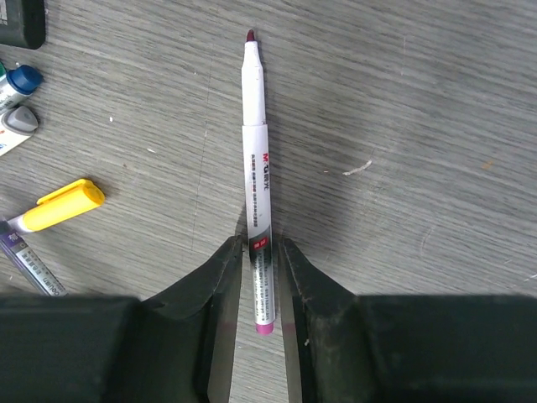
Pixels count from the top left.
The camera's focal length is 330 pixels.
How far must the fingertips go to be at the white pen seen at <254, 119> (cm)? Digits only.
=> 5.6
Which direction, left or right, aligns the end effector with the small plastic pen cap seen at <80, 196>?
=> left
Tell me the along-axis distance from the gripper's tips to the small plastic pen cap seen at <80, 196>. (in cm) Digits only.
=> 1.4
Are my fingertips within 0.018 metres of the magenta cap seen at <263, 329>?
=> nope
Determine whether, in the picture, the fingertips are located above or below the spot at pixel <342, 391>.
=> above
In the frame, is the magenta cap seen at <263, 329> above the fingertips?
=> nope
